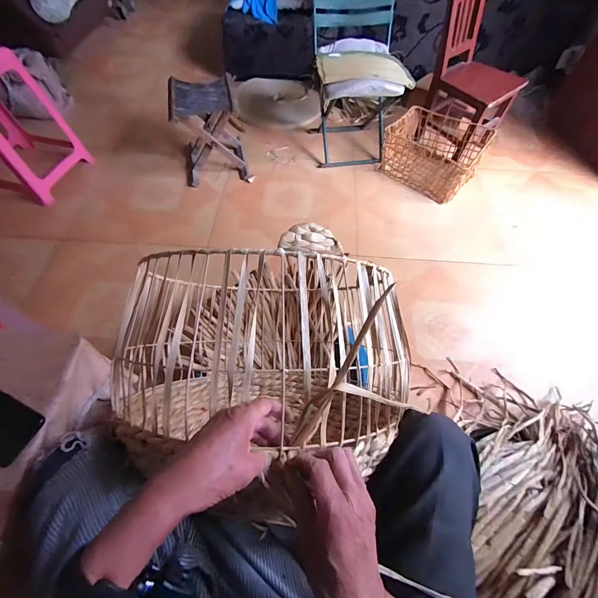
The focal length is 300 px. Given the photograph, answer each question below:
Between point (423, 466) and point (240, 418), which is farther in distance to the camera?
point (423, 466)

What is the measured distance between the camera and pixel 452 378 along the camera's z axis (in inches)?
37.52

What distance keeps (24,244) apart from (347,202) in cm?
130.8

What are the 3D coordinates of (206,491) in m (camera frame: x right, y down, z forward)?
(-0.080, 0.167, 0.264)

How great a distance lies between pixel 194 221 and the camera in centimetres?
115.0

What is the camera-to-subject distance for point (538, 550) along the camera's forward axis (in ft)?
2.07

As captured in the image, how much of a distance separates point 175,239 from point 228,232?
0.28 m

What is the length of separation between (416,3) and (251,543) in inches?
84.98

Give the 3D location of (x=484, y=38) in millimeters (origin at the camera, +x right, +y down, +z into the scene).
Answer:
(963, -1353, 1581)

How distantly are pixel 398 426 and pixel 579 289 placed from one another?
3.819ft

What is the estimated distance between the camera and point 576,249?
118.5 cm

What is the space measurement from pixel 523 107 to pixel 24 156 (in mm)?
2600

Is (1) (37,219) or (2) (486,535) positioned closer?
(2) (486,535)

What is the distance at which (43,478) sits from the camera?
1.339 ft

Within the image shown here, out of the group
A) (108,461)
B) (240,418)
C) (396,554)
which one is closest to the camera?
(240,418)

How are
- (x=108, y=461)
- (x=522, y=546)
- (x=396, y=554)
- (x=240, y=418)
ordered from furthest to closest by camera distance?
(x=522, y=546)
(x=108, y=461)
(x=396, y=554)
(x=240, y=418)

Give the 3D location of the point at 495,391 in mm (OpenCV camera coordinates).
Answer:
(595, 281, 919)

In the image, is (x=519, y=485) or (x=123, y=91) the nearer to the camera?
(x=519, y=485)

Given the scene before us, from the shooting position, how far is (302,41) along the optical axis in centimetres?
165.5

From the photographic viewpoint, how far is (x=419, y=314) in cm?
109.9

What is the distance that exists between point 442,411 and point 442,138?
1.22 m

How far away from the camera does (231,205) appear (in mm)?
1360

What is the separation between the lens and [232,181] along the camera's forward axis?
1.38m
